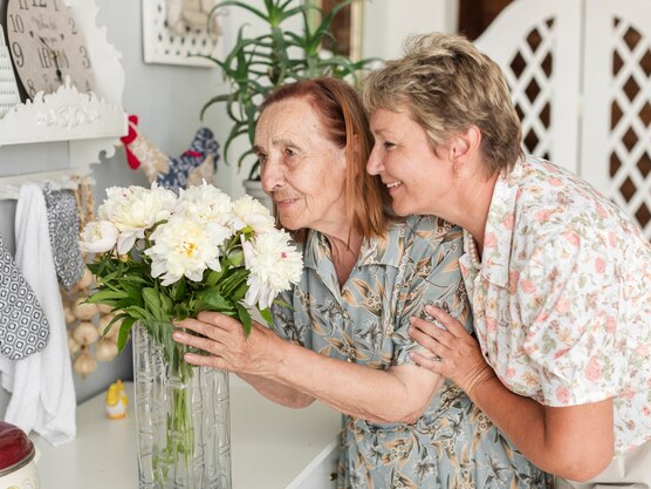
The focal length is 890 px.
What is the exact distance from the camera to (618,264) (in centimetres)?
138

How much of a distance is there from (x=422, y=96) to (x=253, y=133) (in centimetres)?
88

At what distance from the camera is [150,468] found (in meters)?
1.45

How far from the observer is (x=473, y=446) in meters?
1.65

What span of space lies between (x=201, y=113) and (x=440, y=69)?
1.03m

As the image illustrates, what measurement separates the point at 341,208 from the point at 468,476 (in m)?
0.55

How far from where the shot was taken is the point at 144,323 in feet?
4.49

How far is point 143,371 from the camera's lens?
4.65 feet

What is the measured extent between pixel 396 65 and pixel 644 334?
60cm

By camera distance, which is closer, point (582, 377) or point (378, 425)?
point (582, 377)

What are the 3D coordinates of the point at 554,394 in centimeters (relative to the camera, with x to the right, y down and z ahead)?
(35, 23, 135)

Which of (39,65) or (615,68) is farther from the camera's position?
(615,68)

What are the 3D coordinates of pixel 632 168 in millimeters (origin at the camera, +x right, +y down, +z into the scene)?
(1275, -316, 3714)

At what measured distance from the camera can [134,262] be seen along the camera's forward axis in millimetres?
1351

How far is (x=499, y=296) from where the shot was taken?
146 centimetres

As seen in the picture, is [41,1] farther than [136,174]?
No

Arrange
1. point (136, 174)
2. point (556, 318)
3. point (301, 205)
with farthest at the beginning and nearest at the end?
point (136, 174), point (301, 205), point (556, 318)

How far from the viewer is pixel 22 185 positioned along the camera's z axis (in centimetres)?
169

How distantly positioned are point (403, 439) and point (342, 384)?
0.25m

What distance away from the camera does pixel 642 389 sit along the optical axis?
1498mm

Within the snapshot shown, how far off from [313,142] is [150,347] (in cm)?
46

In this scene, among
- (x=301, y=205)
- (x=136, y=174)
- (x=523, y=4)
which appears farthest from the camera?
(x=523, y=4)

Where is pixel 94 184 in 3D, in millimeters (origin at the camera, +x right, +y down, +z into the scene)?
(-522, -135, 2002)
